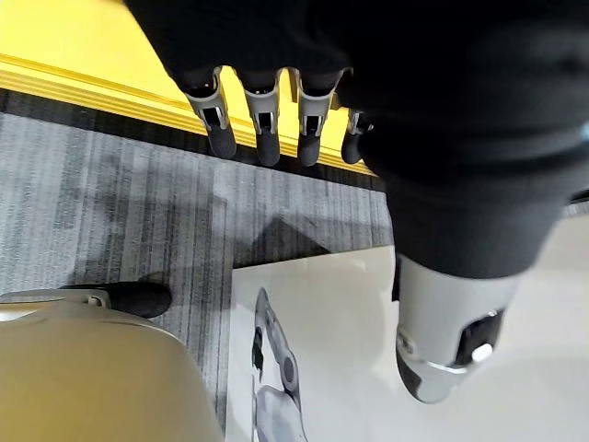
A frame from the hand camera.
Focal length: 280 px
the spot at pixel (224, 331) camera range: 56.0 cm
farther object (the spot at pixel (340, 417) | the spot at pixel (242, 270)): The spot at pixel (242, 270)
the spot at pixel (530, 406) distance to camera: 12.4 cm
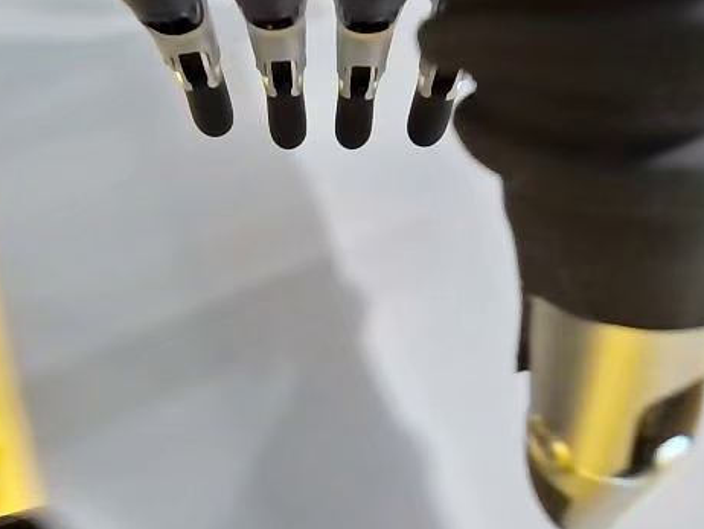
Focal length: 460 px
the spot at pixel (503, 455) camera range: 58.9 cm
farther object (the spot at pixel (214, 365) | the spot at pixel (681, 343)): The spot at pixel (214, 365)
the spot at pixel (107, 270) distance to camera: 53.3 cm
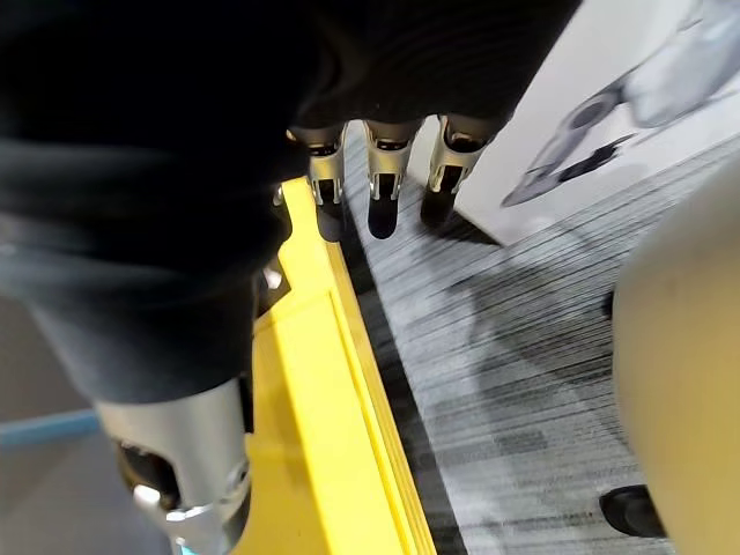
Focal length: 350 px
the spot at pixel (286, 288) camera range: 54.8 cm
farther object (the spot at pixel (411, 318) | the spot at pixel (679, 325)): The spot at pixel (411, 318)
the spot at pixel (619, 472) distance to camera: 46.8 cm
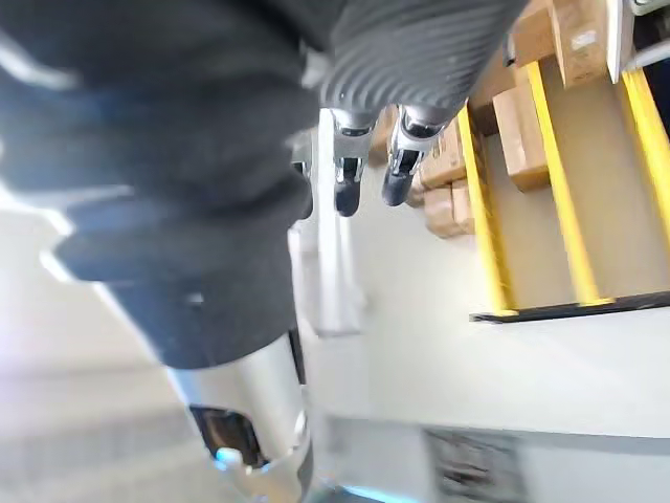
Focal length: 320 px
the spot at pixel (365, 81) camera range: 6.4 cm
farther object (the spot at pixel (460, 97) | the spot at pixel (108, 72)): The spot at pixel (460, 97)
the spot at pixel (364, 79) distance to camera: 6.3 cm
